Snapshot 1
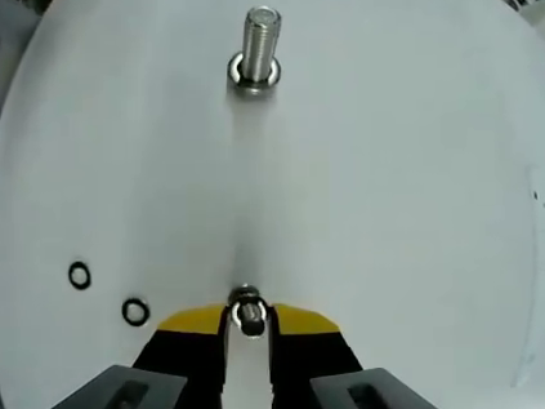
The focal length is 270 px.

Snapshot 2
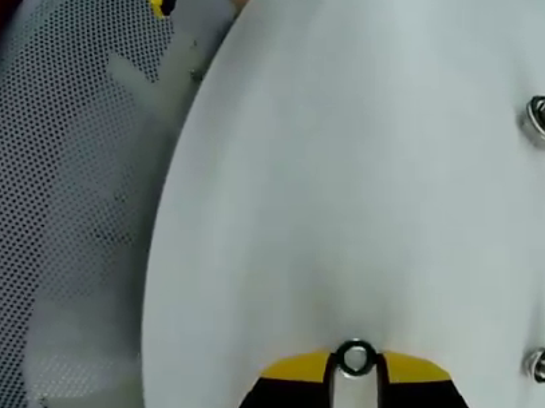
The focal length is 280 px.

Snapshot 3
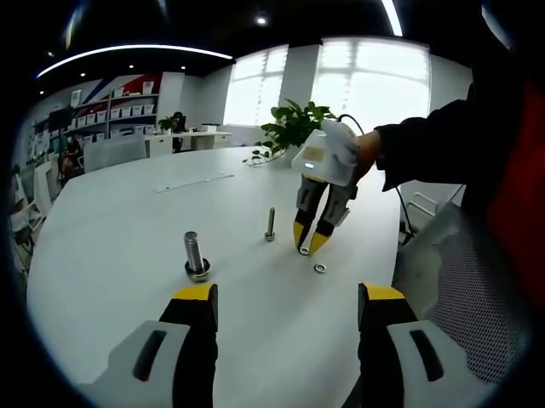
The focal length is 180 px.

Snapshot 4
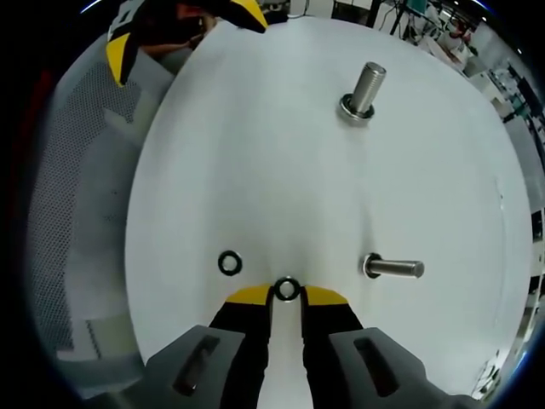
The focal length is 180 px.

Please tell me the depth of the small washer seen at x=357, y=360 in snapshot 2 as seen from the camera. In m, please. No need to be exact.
About 0.11 m
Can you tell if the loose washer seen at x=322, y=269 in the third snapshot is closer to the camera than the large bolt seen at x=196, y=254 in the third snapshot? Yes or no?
No
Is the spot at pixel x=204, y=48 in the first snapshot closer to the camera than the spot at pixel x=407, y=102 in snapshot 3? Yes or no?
Yes
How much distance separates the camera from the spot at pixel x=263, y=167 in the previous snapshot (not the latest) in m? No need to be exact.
About 0.84 m
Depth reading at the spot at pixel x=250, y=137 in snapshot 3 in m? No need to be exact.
About 3.47 m
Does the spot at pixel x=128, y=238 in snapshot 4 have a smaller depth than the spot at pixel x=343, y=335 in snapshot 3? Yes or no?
Yes
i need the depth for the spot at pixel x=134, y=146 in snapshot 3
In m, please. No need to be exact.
About 0.74 m
